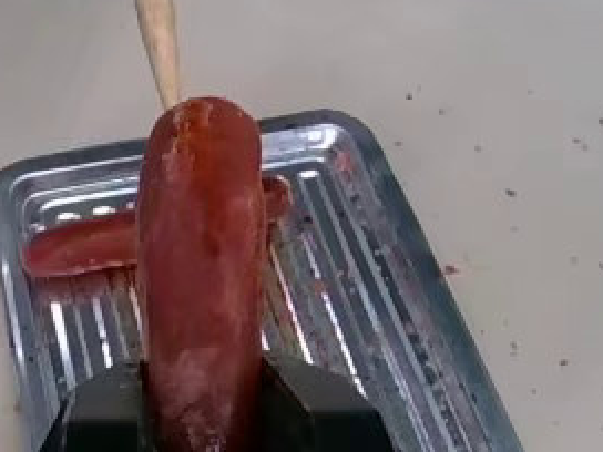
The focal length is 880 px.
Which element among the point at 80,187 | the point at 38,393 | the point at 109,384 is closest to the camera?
the point at 109,384

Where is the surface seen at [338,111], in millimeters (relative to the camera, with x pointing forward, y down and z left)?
(318, -40, -12)

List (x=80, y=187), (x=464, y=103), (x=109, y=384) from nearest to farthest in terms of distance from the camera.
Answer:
1. (x=109, y=384)
2. (x=80, y=187)
3. (x=464, y=103)

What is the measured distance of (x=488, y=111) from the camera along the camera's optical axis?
13.39 inches

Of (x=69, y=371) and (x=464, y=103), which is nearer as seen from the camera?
(x=69, y=371)

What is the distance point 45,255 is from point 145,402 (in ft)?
0.61

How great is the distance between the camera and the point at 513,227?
31.0cm

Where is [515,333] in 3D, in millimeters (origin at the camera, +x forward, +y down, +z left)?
(286, 34, -66)

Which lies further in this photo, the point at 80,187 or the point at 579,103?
the point at 579,103

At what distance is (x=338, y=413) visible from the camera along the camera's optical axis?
0.08m

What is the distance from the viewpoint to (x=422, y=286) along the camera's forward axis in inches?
11.20

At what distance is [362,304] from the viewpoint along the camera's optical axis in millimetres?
280

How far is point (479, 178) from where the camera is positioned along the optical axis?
1.053ft

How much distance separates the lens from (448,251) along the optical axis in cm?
30.0

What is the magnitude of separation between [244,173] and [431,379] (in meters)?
0.18

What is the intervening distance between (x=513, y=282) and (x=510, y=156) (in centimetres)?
5.4

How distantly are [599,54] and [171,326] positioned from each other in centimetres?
31.5

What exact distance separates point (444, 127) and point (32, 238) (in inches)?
6.08

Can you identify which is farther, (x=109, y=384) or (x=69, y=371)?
(x=69, y=371)

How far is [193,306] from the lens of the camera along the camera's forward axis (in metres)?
0.09

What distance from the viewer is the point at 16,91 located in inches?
12.37

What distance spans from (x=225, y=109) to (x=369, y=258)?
192 millimetres

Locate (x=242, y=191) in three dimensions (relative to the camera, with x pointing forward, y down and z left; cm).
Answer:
(9.7, -0.4, 0.7)
